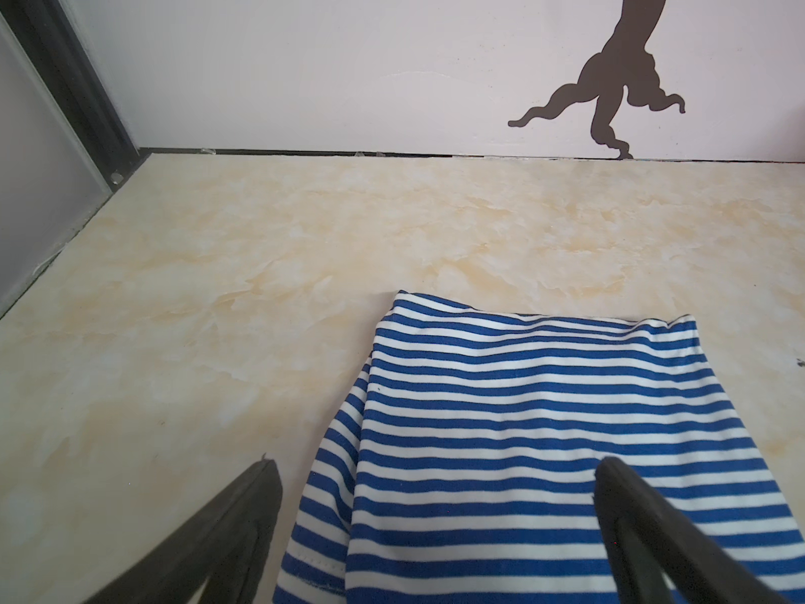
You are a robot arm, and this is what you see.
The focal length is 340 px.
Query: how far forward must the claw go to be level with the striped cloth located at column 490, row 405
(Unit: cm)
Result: 8.5 cm
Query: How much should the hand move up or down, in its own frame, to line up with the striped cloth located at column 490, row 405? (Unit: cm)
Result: 5.6 cm down
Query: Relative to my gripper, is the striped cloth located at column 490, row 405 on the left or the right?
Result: right
